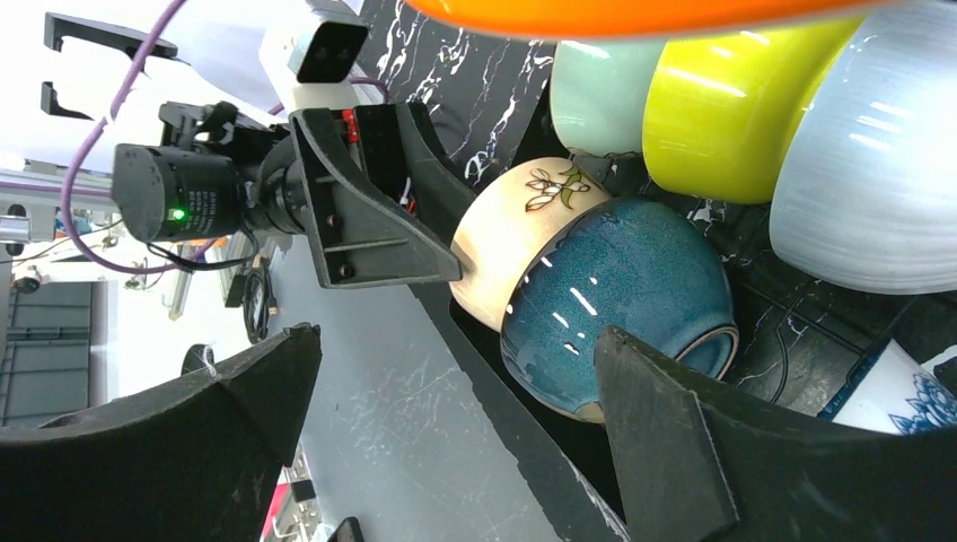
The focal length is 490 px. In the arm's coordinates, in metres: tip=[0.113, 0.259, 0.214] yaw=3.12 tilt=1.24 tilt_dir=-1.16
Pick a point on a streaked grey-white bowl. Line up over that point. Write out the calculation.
Streaked grey-white bowl: at (866, 192)
Going straight down, the gripper lands at: (734, 340)
Gap right in the image ≈ 0.089 m
Gap up in the image ≈ 0.039 m
Image right, in the arm's axes = (cos(yaw), sin(yaw)) = (cos(3.12), sin(3.12)) = (-1.000, 0.022)
Image up, in the arm's axes = (-sin(yaw), cos(yaw)) = (-0.022, -1.000)
Move = gap right · image right + gap up · image up = 0.089 · (-1.000, 0.022) + 0.039 · (-0.022, -1.000) = (-0.090, -0.037) m
Target = tip + move = (0.113, 0.259) + (-0.090, -0.037) = (0.023, 0.222) m
Length of the move = √((-0.090)² + (-0.037)²) = 0.097 m
Lined up before moving (within 0.02 m)? 0.097 ≥ 0.02, so no
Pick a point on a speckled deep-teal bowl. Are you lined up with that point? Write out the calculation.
Speckled deep-teal bowl: at (626, 271)
Going straight down, the gripper lands at: (734, 340)
Gap right in the image ≈ 0.003 m
Gap up in the image ≈ 0.028 m
Image right, in the arm's axes = (cos(yaw), sin(yaw)) = (cos(3.12), sin(3.12)) = (-1.000, 0.022)
Image up, in the arm's axes = (-sin(yaw), cos(yaw)) = (-0.022, -1.000)
Move = gap right · image right + gap up · image up = 0.003 · (-1.000, 0.022) + 0.028 · (-0.022, -1.000) = (-0.004, -0.028) m
Target = tip + move = (0.113, 0.259) + (-0.004, -0.028) = (0.109, 0.231) m
Length of the move = √((-0.004)² + (-0.028)²) = 0.028 m
Lined up (within 0.02 m)? 0.028 ≥ 0.02, so no
